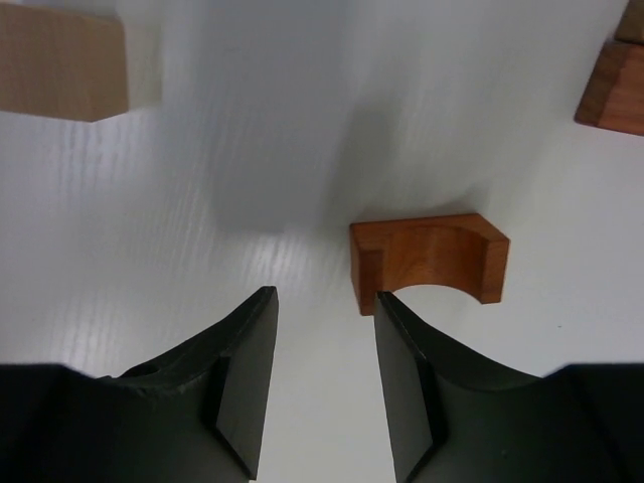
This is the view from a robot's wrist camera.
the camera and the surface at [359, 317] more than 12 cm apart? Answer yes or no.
yes
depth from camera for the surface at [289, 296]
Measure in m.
0.186 m
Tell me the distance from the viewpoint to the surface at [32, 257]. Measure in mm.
168 mm
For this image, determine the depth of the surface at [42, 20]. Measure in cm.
11.0 cm
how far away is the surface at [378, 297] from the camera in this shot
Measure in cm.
14.3 cm
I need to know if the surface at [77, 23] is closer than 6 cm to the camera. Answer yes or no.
no
